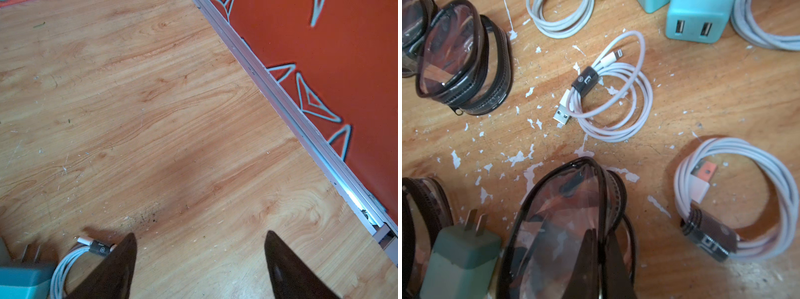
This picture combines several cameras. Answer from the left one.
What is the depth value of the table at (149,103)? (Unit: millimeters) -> Approx. 261mm.
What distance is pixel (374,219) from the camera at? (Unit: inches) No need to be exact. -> Approx. 10in.
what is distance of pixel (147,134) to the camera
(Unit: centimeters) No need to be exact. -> Approx. 24cm.
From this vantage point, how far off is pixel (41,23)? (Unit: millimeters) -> Approx. 305mm.
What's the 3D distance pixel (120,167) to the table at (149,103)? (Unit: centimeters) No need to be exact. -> Approx. 10cm.
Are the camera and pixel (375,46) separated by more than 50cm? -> No.
